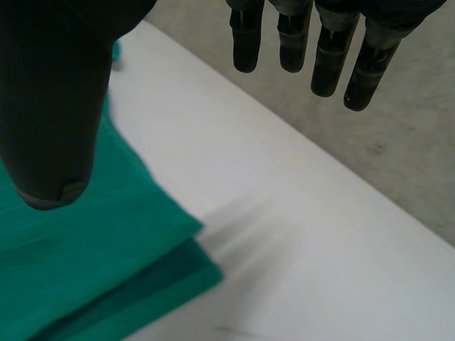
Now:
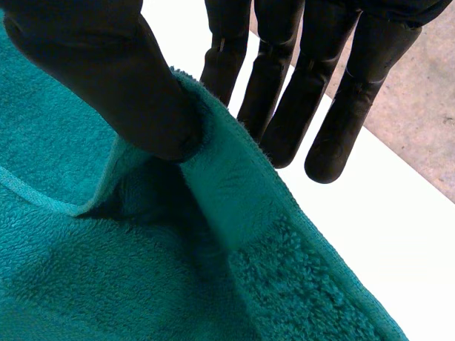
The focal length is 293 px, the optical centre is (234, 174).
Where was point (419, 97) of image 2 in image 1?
[451, 178]
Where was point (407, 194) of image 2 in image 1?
out of view
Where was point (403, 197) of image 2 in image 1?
[451, 288]
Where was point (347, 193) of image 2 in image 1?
[393, 293]
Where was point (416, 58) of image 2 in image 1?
[442, 141]
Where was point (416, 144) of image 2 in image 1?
[454, 223]
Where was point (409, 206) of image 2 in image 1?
out of view
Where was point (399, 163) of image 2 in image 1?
[439, 243]
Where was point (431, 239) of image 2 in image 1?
out of view
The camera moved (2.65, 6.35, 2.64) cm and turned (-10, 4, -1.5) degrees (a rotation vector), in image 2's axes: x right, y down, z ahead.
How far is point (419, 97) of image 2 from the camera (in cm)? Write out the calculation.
Match in image 1: (451, 178)
Lens distortion: small
Without the rotation = (451, 178) rotated by (10, -4, 1.5) degrees = (423, 133)
Disparity in y = 133 − 97 = 36 px
Pixels from centre = 133 − 174 = -41 px
Depth = (focal length × move down − pixels from centre × move ahead) ÷ disparity = (293 × 6.35 − (-41) × 2.64) ÷ 36 = (1860.55 − (-108.24)) ÷ 36 = 1968.79 ÷ 36 = 54.7 cm
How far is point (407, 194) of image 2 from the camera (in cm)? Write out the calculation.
Match in image 1: out of view, so can't triangulate
Estimated depth ≈ 47.5 cm
